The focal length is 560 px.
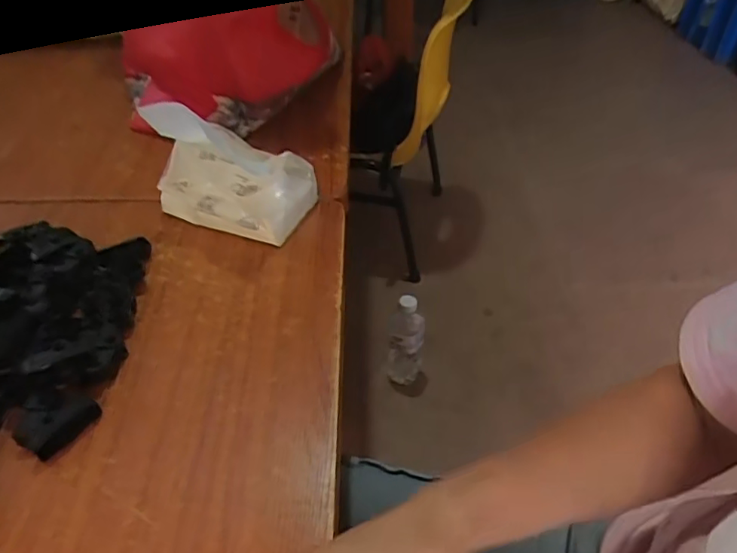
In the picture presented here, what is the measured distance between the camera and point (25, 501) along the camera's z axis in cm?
35.2

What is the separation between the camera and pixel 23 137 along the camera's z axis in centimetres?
68.0

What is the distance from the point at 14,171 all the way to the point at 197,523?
50.0 centimetres

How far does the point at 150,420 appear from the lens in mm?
396

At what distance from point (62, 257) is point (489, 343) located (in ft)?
3.058

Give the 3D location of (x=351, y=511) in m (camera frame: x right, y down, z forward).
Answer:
(-0.015, 0.204, 0.487)

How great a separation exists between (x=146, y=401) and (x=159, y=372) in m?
0.025

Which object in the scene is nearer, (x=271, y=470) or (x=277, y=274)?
(x=271, y=470)

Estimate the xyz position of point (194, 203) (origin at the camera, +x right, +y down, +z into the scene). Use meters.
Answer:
(-0.166, -0.070, 0.536)

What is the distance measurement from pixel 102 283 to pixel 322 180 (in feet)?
0.767

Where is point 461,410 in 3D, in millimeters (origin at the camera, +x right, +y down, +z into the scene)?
(178, 256, 1079)

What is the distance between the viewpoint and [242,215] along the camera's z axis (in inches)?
19.74

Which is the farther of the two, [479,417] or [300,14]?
[479,417]

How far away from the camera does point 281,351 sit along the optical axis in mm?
439

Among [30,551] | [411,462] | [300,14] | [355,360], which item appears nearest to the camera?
[30,551]

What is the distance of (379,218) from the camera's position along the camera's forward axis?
4.005ft

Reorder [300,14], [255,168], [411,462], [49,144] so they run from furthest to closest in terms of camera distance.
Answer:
[411,462] > [49,144] > [300,14] > [255,168]

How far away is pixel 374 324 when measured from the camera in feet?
4.073

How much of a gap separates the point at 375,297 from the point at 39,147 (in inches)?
30.17

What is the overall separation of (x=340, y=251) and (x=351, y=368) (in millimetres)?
638

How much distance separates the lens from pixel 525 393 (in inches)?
47.31

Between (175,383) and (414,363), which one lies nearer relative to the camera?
(175,383)

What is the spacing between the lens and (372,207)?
1.196 m
